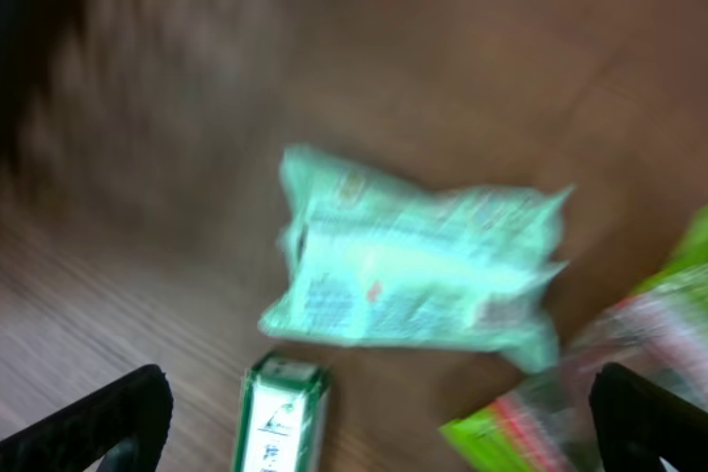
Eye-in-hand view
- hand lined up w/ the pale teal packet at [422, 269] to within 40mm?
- yep
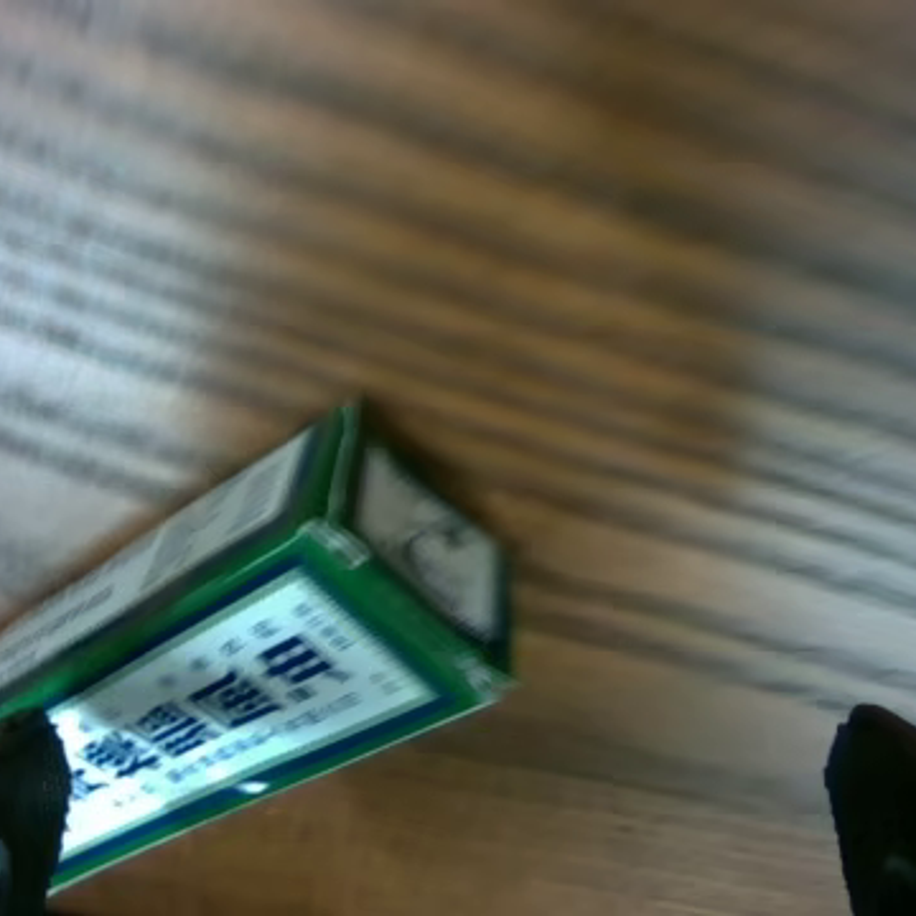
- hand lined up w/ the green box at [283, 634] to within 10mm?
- nope
